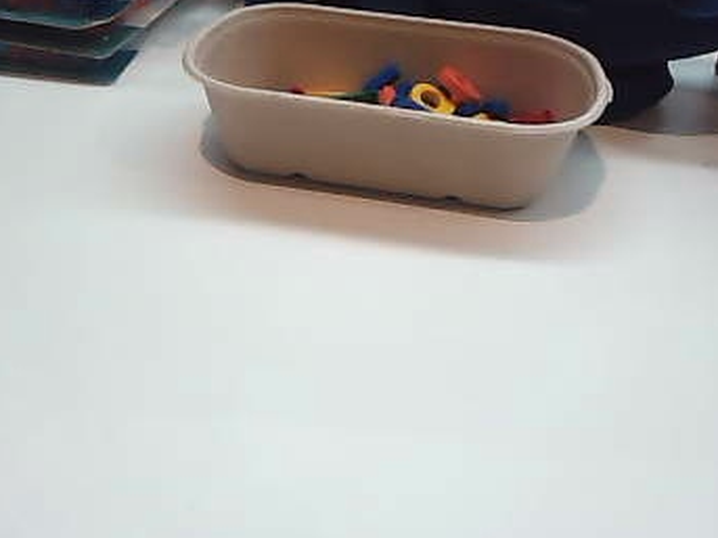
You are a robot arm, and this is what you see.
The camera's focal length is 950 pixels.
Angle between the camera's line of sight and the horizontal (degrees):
35 degrees
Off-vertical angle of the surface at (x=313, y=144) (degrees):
16 degrees
